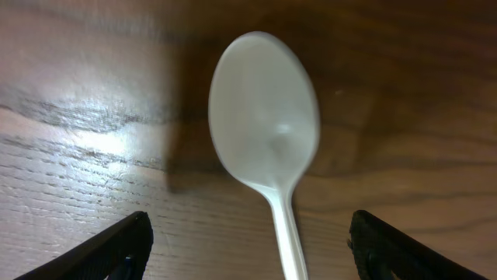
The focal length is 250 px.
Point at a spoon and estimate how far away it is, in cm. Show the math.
Pixel: (262, 108)
Endpoints: (218, 155), (313, 155)
Size in the image = 313 − 218 = 95 px
Actual size ≈ 3.8 cm
Distance from the camera = focal length × actual size ÷ size in the image = 250 × 3.8 ÷ 95 = 10.0 cm
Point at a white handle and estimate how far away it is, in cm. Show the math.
Pixel: (287, 233)
Endpoints: (277, 240), (298, 235)
Size in the image = √((298 − 277)² + (240 − 235)²) = 22 px
Actual size ≈ 1.1 cm
Distance from the camera = focal length × actual size ÷ size in the image = 250 × 1.1 ÷ 22 = 12.5 cm
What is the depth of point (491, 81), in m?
0.101
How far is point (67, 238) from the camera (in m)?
0.115
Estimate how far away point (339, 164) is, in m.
0.112
